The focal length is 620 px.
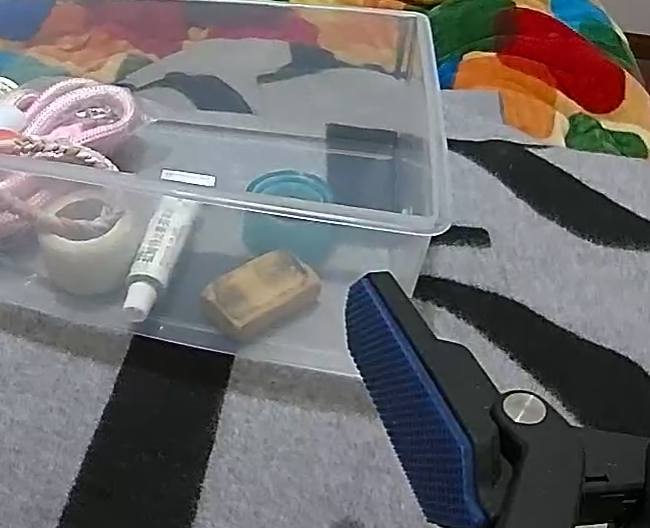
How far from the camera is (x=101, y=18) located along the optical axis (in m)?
0.287

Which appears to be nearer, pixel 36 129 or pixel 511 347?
pixel 511 347

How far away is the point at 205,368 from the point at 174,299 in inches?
1.13

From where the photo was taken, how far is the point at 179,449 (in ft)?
0.608

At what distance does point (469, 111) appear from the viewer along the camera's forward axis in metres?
0.514

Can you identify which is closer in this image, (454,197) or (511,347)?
(511,347)

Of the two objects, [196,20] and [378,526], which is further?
[196,20]

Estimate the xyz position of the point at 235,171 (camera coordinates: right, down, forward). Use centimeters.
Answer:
(-4.3, -4.5, 29.8)

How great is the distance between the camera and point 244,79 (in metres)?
0.305

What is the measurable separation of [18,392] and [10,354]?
0.018 meters

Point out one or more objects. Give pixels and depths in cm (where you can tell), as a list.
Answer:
- tan block (260,293): 19.0 cm
- clear plastic bin (429,111)
- teal lid (285,188)
- tape roll (93,250): 18.6 cm
- white tube (163,246): 18.0 cm
- pink rope (78,106)

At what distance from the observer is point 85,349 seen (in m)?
0.209

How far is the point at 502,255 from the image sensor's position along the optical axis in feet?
0.865

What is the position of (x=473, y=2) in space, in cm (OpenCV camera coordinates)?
(19.5, -30.0, 69.4)

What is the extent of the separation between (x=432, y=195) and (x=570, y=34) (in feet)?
1.893

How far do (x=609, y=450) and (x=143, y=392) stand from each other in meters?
0.154

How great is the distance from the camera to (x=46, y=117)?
26.8 centimetres

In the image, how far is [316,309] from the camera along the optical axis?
0.192 m
